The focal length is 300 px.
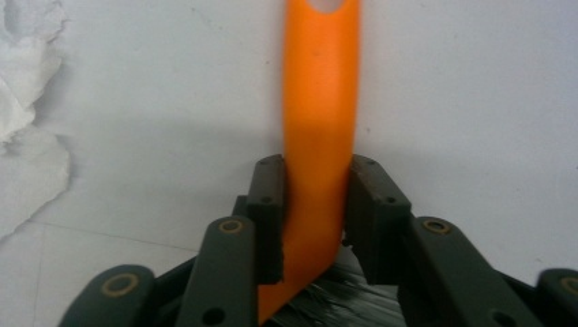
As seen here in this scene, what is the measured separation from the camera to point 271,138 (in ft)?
0.357

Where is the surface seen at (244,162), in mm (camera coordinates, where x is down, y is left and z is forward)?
(0, 16, 109)

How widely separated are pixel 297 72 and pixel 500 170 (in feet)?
0.284

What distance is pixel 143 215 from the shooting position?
0.110 meters

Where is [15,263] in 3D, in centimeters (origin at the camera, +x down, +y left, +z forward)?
(3.8, 10.3, 11.1)

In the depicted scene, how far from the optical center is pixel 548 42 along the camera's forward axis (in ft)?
0.349

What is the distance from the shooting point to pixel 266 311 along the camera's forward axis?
9.2 centimetres

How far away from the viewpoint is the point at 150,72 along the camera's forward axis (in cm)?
10.6

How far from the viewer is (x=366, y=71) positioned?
0.351 ft

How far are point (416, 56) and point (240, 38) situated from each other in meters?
0.064

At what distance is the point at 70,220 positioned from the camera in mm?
110

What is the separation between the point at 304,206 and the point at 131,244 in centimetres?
7.0

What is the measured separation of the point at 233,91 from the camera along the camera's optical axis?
0.351 feet

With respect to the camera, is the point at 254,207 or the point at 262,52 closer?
the point at 254,207

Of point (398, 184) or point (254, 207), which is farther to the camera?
point (398, 184)

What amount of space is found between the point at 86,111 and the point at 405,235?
0.113m

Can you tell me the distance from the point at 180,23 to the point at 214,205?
0.218ft

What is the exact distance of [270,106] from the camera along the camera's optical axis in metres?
0.108

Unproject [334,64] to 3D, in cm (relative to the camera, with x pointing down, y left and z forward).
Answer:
(-2.7, -1.3, 8.2)

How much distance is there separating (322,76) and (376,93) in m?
0.034
